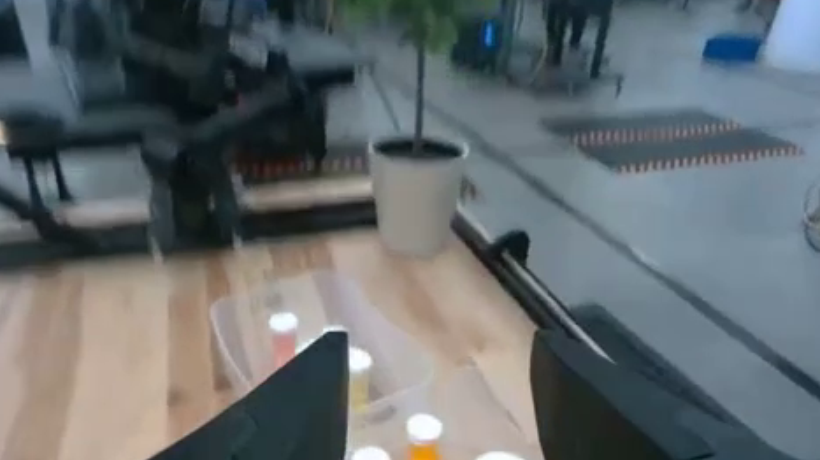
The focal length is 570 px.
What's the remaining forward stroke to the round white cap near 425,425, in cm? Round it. 27cm
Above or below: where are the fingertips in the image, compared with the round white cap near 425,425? Above
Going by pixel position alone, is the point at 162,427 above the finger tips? No
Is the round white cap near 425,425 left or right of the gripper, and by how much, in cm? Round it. Right 3cm
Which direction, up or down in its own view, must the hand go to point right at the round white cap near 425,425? Down
